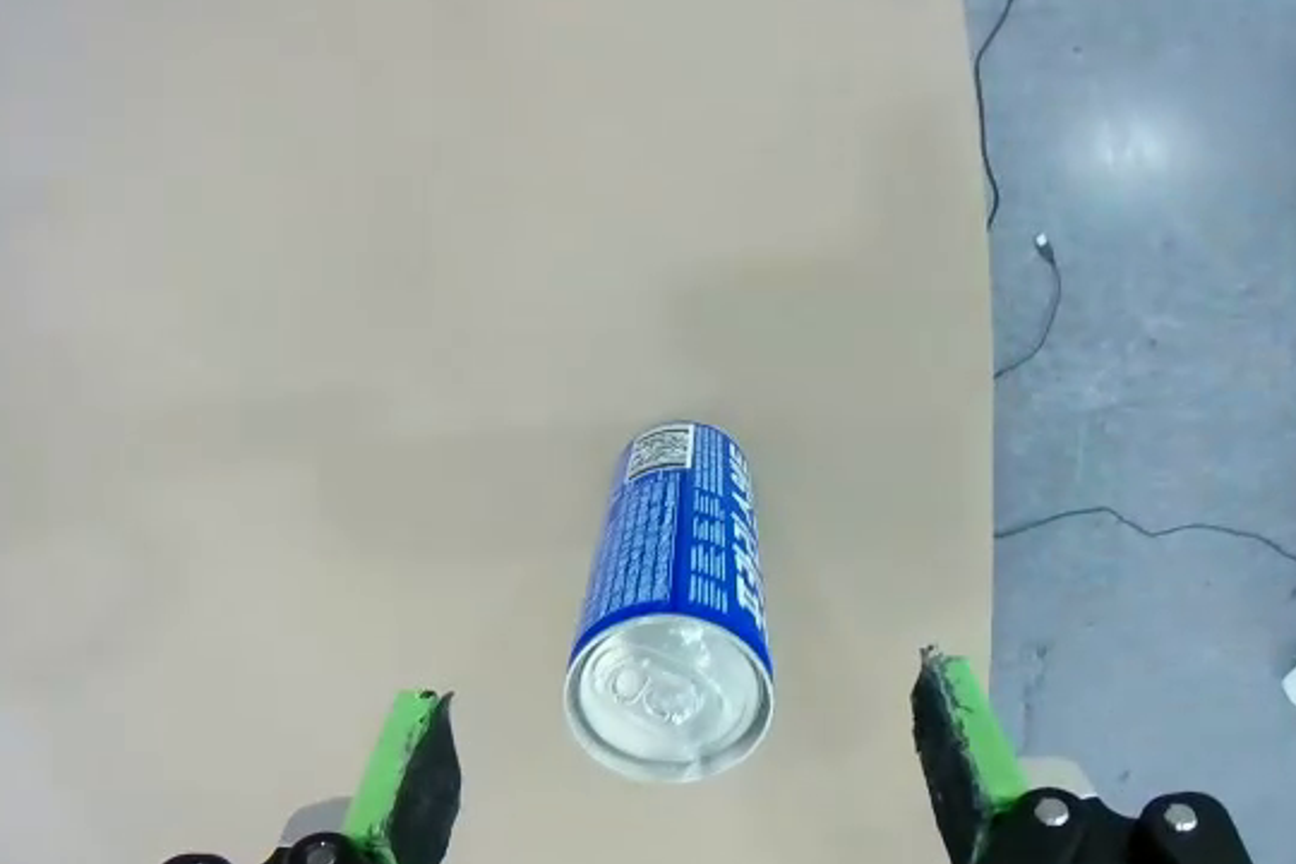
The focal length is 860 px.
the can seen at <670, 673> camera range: 203 millimeters.
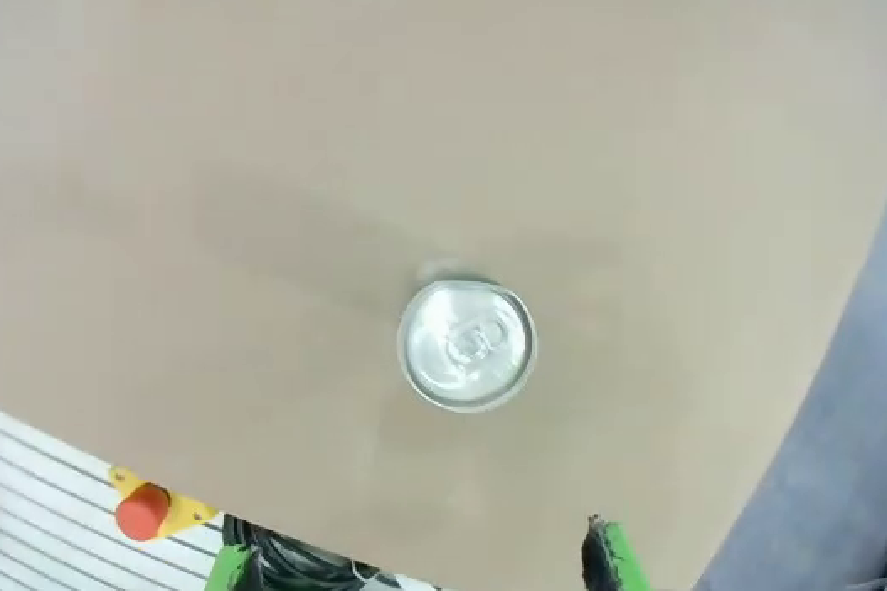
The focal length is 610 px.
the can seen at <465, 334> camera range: 358 millimeters.
